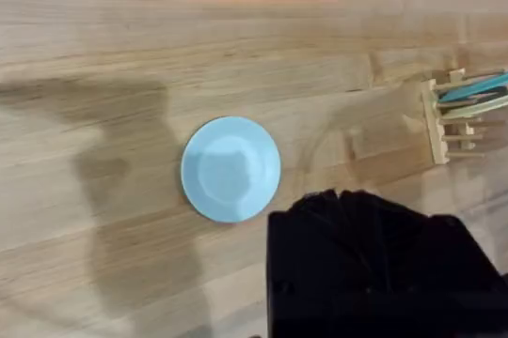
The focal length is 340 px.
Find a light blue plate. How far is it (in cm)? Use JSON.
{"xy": [231, 160], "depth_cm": 37.2}
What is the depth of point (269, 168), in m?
0.390
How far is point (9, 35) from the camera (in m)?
0.282
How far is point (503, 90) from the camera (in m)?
0.453
